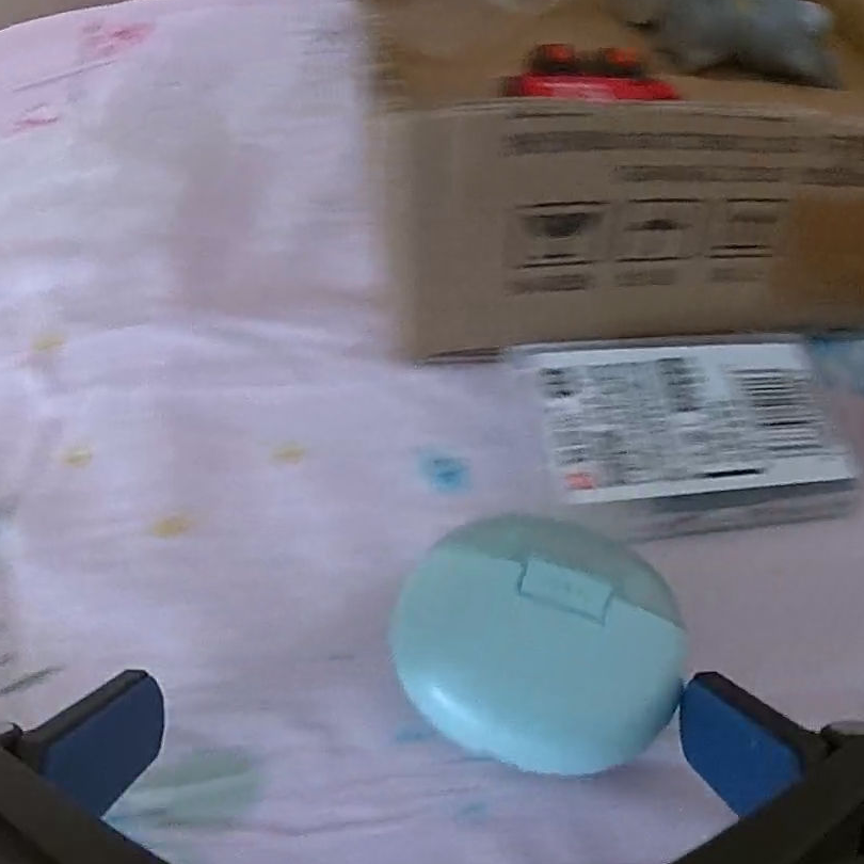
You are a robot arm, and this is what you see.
<question>From this photo, how wide is the pale blue round case? Report lengths in millimeters. Answer in JSON.</question>
<answer>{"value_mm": 53}</answer>
